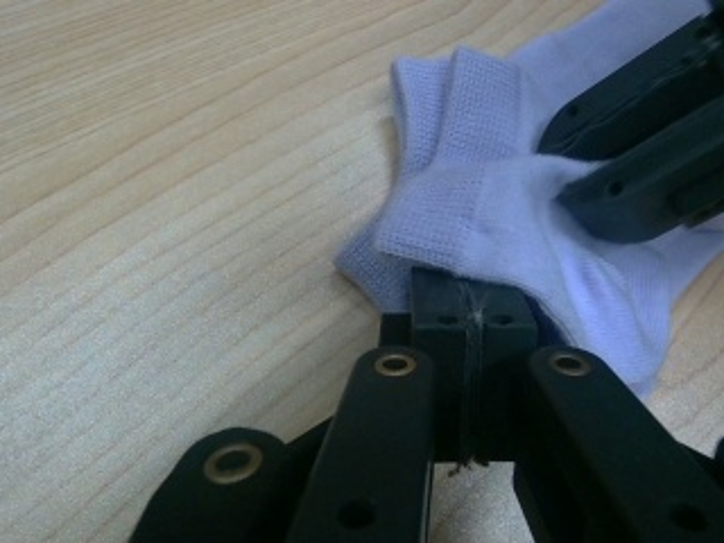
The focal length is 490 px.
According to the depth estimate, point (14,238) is 11.4 centimetres from the camera.
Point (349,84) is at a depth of 13.8 centimetres.
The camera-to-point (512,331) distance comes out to 7.2 centimetres.
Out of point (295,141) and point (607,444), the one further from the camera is point (295,141).
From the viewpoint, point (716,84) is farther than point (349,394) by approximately 2.6 centimetres.
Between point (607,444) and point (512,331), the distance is 2.3 centimetres.
